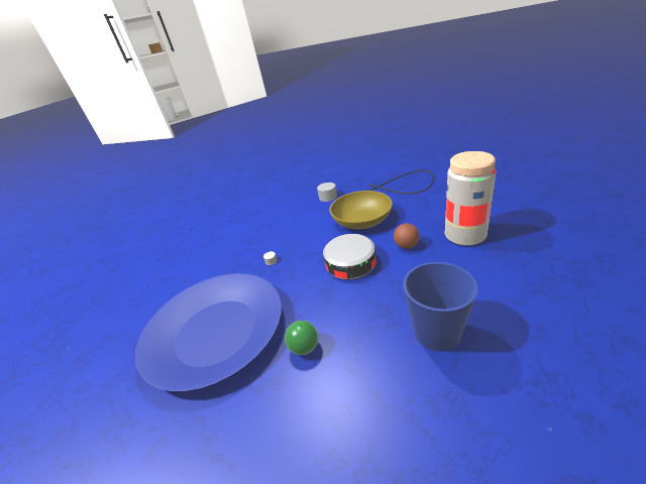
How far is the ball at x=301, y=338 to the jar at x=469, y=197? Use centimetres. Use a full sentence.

The real-world distance between the ball at x=301, y=338 and the jar at x=469, y=197 is approximately 31.6 cm.

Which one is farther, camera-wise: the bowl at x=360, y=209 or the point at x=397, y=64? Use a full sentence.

Between the bowl at x=360, y=209 and the point at x=397, y=64, the object deeper in the scene is the point at x=397, y=64.

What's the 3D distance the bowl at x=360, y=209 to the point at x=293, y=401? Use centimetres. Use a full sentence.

From the bowl at x=360, y=209 to the point at x=293, y=401 it is 41.5 cm.

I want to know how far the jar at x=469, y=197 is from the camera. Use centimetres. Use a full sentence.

The z-distance from the camera to the jar at x=469, y=197 is 48.1 cm.

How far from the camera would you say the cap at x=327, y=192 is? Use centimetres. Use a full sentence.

The camera sees the cap at x=327, y=192 at a depth of 73.2 cm.

